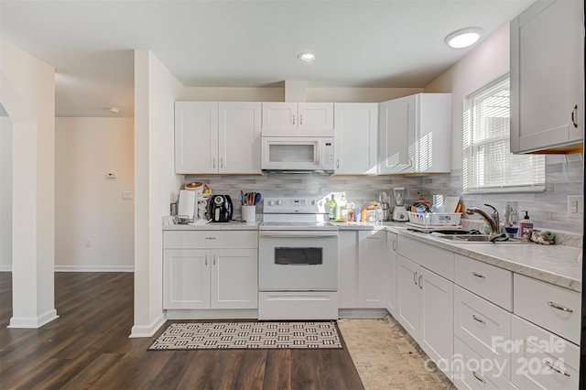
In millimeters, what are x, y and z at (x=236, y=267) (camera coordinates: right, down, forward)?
(-540, 698, 3023)

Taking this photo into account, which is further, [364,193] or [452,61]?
[364,193]

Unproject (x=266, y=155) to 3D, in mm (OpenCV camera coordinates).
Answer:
(-270, -412, 3264)

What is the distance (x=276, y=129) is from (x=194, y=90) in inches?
46.0

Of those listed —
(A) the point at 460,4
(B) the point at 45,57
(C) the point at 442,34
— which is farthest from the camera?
(B) the point at 45,57

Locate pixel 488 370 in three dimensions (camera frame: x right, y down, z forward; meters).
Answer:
(0.93, 0.83, 1.50)

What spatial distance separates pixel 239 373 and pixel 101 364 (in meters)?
1.00

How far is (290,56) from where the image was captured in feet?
9.23

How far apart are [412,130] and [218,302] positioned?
2527mm

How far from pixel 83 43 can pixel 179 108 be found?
0.97 m

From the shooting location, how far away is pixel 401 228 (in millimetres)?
2793

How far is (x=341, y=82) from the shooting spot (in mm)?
3494

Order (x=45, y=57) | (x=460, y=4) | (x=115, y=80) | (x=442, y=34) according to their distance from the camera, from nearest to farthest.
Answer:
(x=460, y=4) < (x=442, y=34) < (x=45, y=57) < (x=115, y=80)

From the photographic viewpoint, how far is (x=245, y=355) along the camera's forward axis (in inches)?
92.4

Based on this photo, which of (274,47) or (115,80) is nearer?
(274,47)

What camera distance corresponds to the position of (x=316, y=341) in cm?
256

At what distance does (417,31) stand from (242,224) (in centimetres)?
221

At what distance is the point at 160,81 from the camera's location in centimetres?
298

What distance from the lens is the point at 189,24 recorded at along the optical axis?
7.51ft

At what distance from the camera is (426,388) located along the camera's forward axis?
1940 millimetres

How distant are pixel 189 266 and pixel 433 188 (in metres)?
2.64

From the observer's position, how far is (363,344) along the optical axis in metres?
2.51

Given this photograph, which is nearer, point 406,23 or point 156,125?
point 406,23
